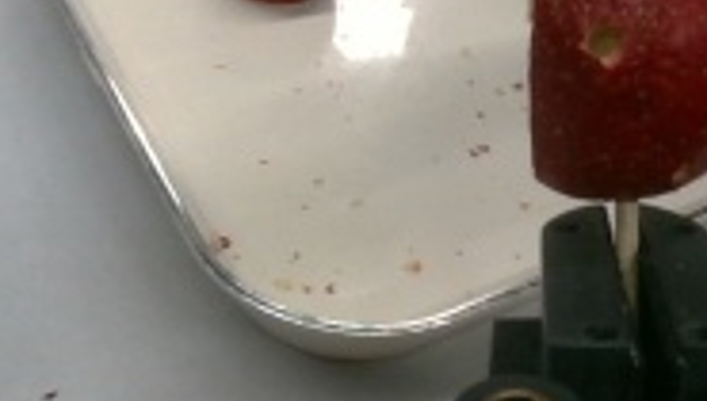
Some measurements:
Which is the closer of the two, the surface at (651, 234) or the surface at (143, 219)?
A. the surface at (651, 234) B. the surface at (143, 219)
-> A
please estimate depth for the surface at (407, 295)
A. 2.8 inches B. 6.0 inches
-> B
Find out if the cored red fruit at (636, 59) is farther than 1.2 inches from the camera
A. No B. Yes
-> B
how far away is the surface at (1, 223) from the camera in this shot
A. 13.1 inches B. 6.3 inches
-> B
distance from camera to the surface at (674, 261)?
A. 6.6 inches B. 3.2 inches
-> B
